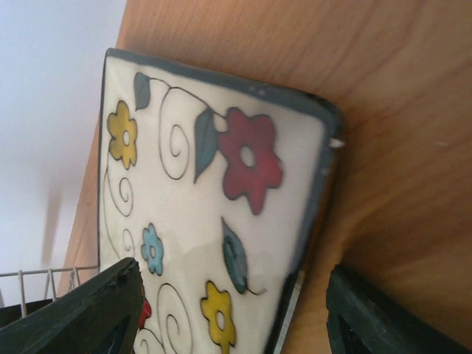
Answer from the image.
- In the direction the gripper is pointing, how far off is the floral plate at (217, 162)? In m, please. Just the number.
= 0.041
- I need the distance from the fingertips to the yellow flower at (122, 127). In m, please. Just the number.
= 0.152
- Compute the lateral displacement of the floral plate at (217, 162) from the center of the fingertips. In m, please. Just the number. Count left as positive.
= 0.010
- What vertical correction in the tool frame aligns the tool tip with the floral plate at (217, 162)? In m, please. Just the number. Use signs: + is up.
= 0.022
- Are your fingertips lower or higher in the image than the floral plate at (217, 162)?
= lower
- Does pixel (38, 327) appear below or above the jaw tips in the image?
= below
